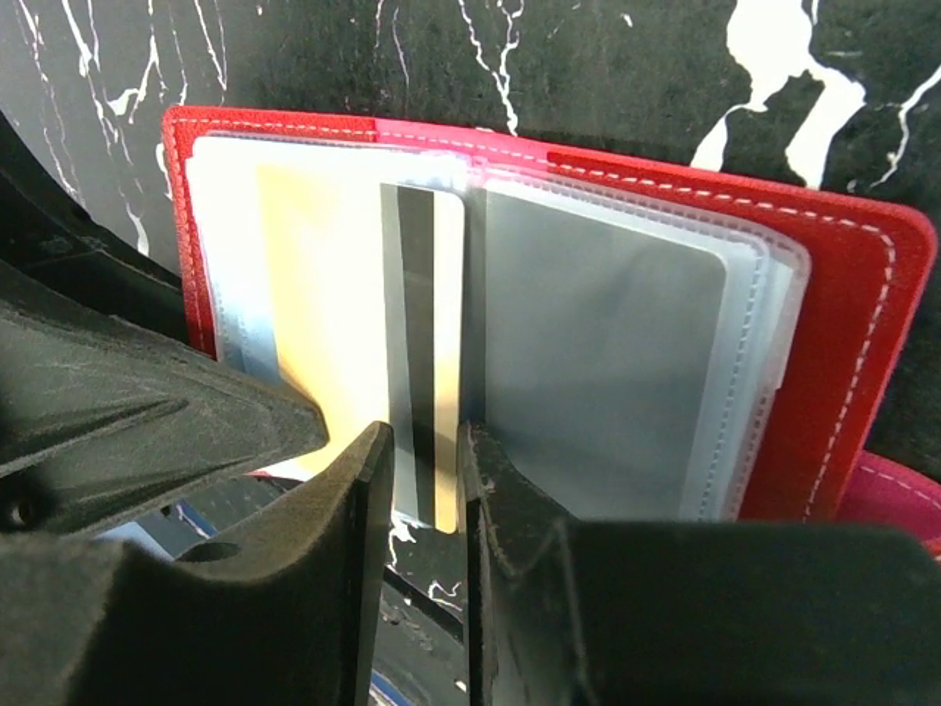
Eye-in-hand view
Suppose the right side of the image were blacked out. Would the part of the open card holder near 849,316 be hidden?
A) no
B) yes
B
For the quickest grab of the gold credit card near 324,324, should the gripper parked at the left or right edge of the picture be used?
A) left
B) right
A
